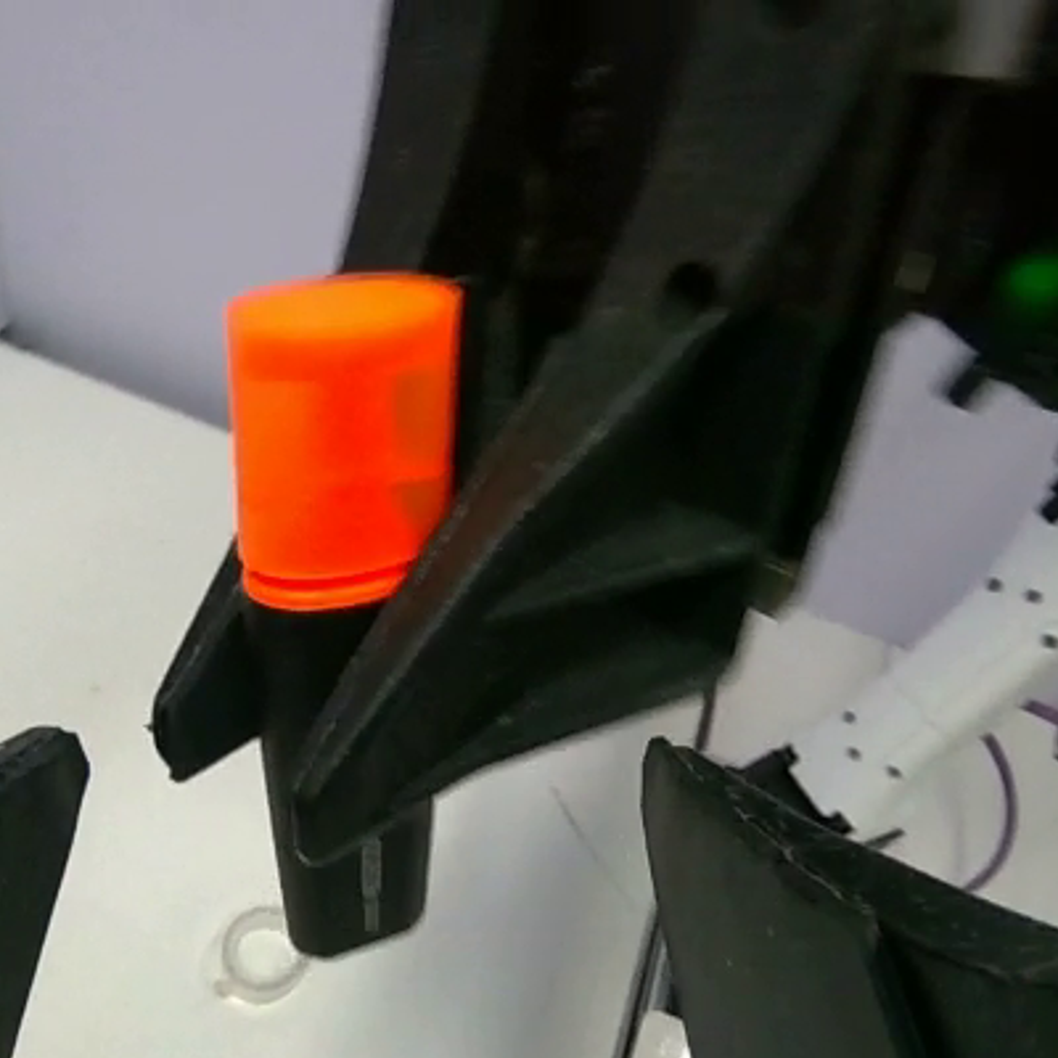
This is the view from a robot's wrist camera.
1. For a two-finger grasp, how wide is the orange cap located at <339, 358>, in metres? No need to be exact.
0.03 m.
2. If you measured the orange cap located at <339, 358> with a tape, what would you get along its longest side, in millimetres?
39 mm.
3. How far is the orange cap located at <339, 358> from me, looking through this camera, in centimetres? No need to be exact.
11 cm.
